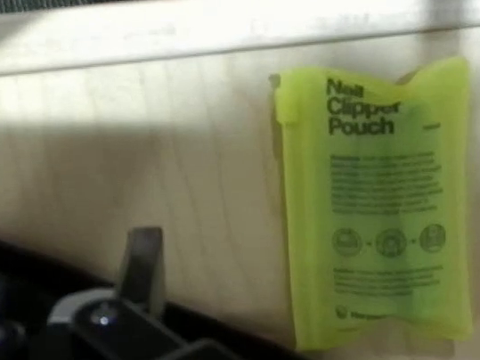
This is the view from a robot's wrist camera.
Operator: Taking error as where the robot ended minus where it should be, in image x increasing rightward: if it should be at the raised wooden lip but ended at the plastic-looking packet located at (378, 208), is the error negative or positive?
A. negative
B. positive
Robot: B
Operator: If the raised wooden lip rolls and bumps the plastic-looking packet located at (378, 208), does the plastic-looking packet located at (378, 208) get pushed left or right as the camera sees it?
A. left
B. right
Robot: B
